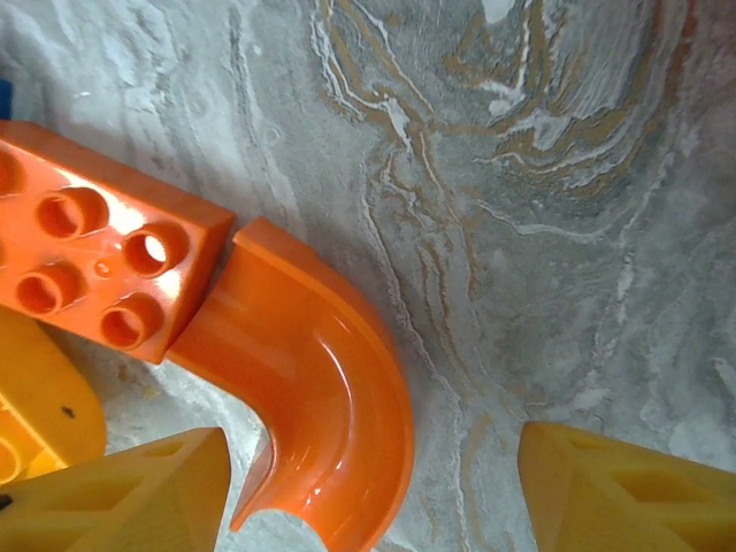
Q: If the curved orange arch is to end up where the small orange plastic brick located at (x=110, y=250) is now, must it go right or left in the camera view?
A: Left
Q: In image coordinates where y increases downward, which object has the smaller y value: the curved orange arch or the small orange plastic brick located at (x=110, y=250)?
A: The small orange plastic brick
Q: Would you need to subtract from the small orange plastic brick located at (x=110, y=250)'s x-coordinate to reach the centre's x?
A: No
